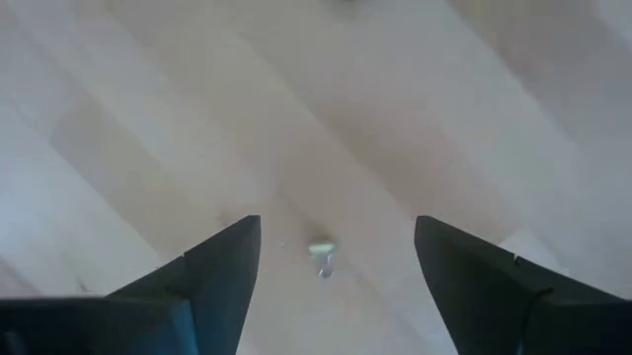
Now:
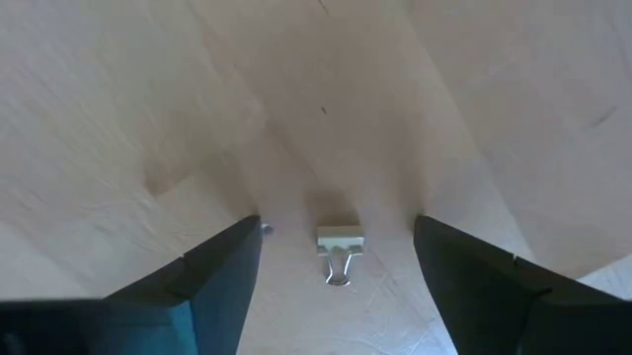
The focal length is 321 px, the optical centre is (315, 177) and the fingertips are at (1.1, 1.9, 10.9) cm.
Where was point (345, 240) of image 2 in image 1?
[323, 246]
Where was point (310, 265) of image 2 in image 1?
[308, 264]
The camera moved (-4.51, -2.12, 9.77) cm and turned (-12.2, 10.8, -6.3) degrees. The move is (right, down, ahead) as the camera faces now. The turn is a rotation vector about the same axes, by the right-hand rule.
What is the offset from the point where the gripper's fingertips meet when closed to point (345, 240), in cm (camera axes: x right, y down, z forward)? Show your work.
Same point in image 1: (323, 246)
Lens distortion: small
Corrected for the turn = (323, 246) rotated by (12.2, -10.8, 6.3) degrees = (259, 174)
Parallax in x = 259 - 345 = -86 px
Pixels from centre = 259 - 315 = -56 px
Depth = (focal length × move right - pixels from centre × move ahead) / parallax = (321 × (-4.51) - (-56) × 9.77) / (-86) = (-1447.71 - (-547.12)) / (-86) = -900.59 / (-86) = 10.5 cm
Right of the camera = (x - centre x) × depth / focal length = (345 - 315) × 10.5 / 321 = 1.0 cm
Down from the camera = (y - centre y) × depth / focal length = (240 - 177) × 10.5 / 321 = 2.1 cm
Offset = (right, down, depth) - fingertips = (1.0, 2.1, 10.5) - (1.1, 1.9, 10.9) = (-0.1, 0.2, -0.4) cm
Between the fingers? yes
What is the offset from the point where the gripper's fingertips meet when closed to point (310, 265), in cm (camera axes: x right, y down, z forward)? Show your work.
Same point in image 1: (308, 264)
Lens distortion: small
Corrected for the turn = (308, 264) rotated by (12.2, -10.8, 6.3) degrees = (242, 190)
Parallax in y = 190 - 265 = -75 px
Pixels from centre = 190 - 177 = 13 px
Depth = (focal length × move down - pixels from centre × move ahead) / parallax = (321 × (-2.12) - 13 × 9.77) / (-75) = (-680.52 - 127.01) / (-75) = -807.53 / (-75) = 10.8 cm
Right of the camera = (x - centre x) × depth / focal length = (310 - 315) × 10.8 / 321 = -0.2 cm
Down from the camera = (y - centre y) × depth / focal length = (265 - 177) × 10.8 / 321 = 3.0 cm
Offset = (right, down, depth) - fingertips = (-0.2, 3.0, 10.8) - (1.1, 1.9, 10.9) = (-1.3, 1.1, -0.1) cm
Between the fingers? maybe
